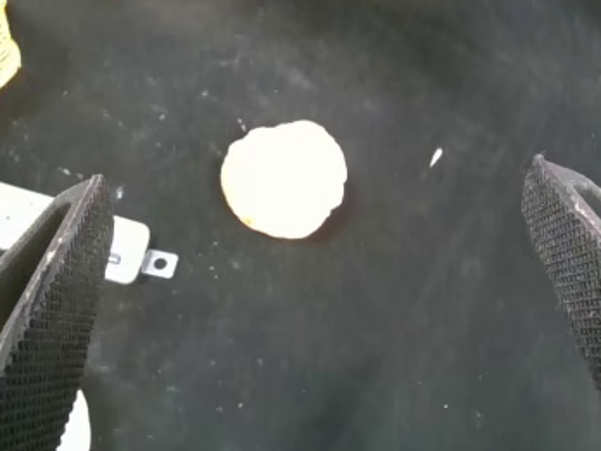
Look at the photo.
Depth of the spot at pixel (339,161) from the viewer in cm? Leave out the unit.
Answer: 36.0
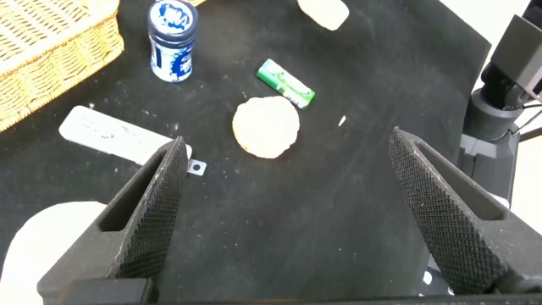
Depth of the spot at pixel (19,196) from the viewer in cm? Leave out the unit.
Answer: 24.4
